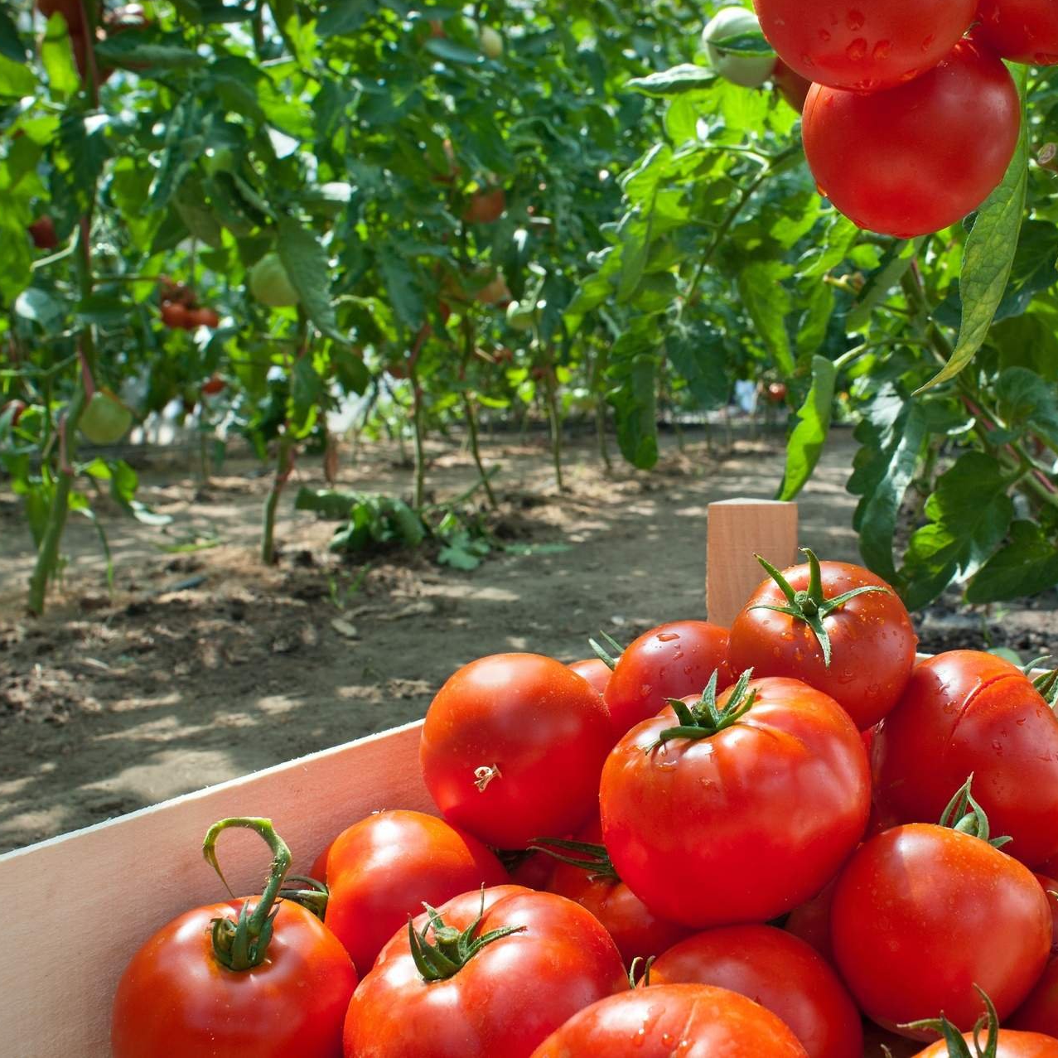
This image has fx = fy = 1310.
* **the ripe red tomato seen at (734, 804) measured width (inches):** 3
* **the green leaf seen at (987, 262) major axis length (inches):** 3
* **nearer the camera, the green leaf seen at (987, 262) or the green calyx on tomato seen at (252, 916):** green leaf
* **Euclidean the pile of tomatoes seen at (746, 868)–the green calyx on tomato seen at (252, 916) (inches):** 6
